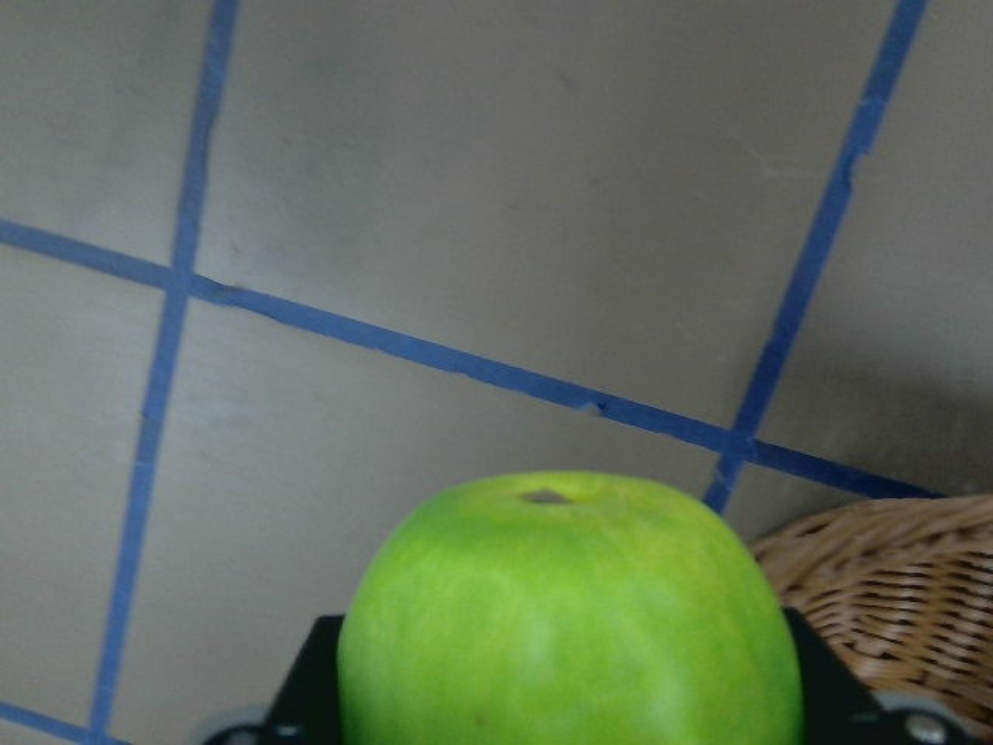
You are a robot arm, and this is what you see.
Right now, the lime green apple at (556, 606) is 1.1 inches from the gripper tips.
